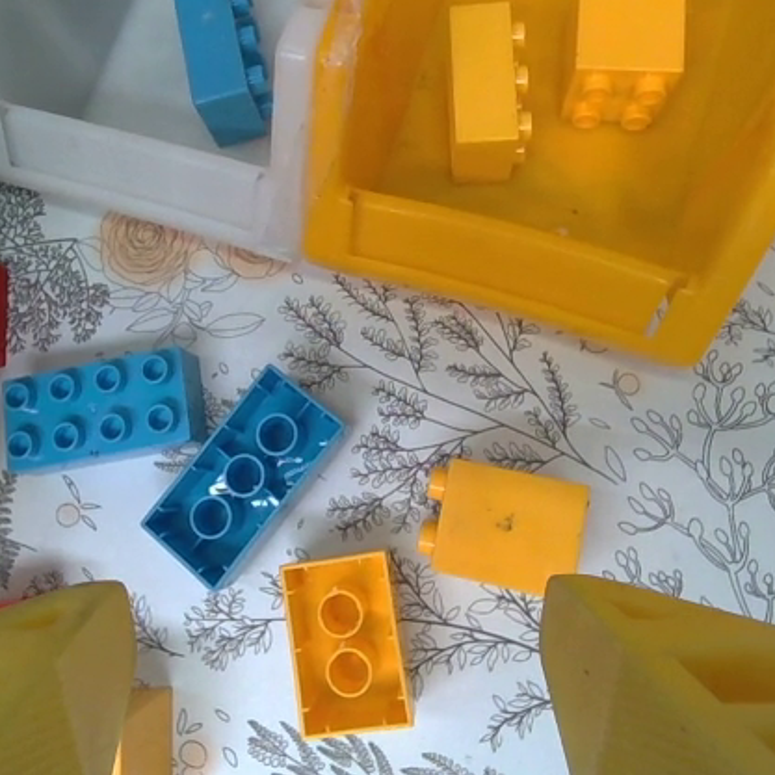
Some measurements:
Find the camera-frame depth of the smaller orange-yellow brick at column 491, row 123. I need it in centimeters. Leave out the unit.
22.2

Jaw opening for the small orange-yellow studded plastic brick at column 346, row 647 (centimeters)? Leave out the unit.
3.0

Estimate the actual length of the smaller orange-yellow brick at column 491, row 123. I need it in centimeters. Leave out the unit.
5.5

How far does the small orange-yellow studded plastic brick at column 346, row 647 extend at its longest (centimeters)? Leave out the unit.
4.6

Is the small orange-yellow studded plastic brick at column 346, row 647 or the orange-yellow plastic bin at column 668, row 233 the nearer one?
small orange-yellow studded plastic brick

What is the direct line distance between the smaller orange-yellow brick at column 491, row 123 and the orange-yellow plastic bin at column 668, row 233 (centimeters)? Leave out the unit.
7.1

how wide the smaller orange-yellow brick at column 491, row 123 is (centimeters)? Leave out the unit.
2.4

